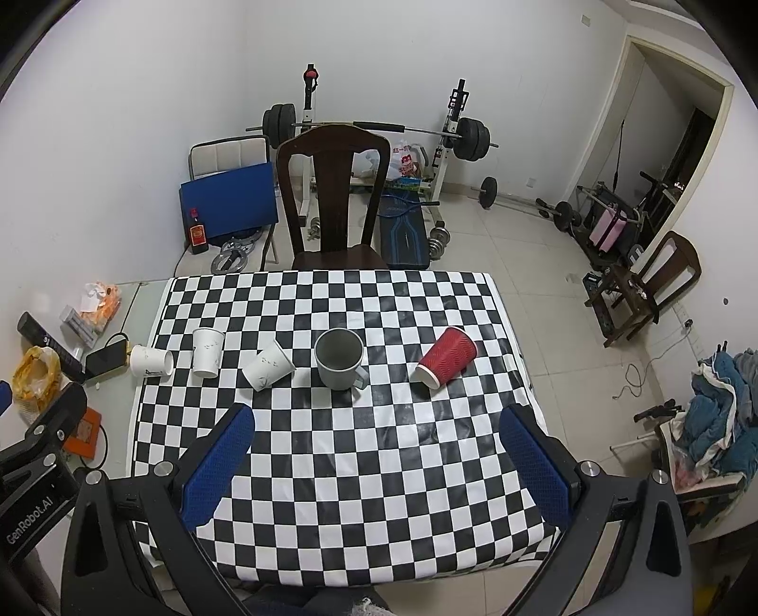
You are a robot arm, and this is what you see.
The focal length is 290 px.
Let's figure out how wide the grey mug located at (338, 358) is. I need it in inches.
3.2 inches
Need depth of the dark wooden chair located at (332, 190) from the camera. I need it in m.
0.981 metres
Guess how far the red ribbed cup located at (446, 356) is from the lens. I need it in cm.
51.1 centimetres
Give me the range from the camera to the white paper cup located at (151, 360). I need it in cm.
44.8 centimetres
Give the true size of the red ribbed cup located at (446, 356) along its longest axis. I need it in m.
0.120 metres
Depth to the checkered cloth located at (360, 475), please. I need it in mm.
439 millimetres
